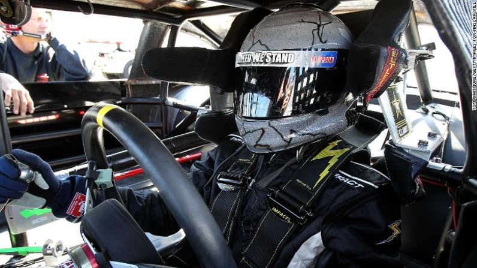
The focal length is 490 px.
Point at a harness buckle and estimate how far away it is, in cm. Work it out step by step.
Position in the image: (287, 207)
Opposite edges: (267, 195), (307, 219)
Span in pixels = √((307 - 267)² + (219 - 195)²) = 47 px
Actual span ≈ 8.0 cm
Distance = focal length × actual span / span in pixels = 490 × 8.0 / 47 = 83.4 cm
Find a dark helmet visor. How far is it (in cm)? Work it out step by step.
Position in the image: (289, 89)
Opposite edges: (234, 99), (345, 78)
Span in pixels = √((345 - 234)² + (99 - 78)²) = 113 px
Actual span ≈ 21.0 cm
Distance = focal length × actual span / span in pixels = 490 × 21.0 / 113 = 91.1 cm
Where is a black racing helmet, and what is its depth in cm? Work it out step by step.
Position in the image: (292, 78)
Opposite edges: (268, 151), (315, 5)
Span in pixels = √((315 - 268)² + (151 - 5)²) = 153 px
Actual span ≈ 28.5 cm
Distance = focal length × actual span / span in pixels = 490 × 28.5 / 153 = 91.3 cm
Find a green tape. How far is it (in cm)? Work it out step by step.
Position in the image: (34, 212)
Opposite edges: (20, 214), (51, 210)
Span in pixels = √((51 - 20)² + (214 - 210)²) = 31 px
Actual span ≈ 7.2 cm
Distance = focal length × actual span / span in pixels = 490 × 7.2 / 31 = 113.8 cm
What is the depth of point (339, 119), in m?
0.918
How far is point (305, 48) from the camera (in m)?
0.902
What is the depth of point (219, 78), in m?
1.099
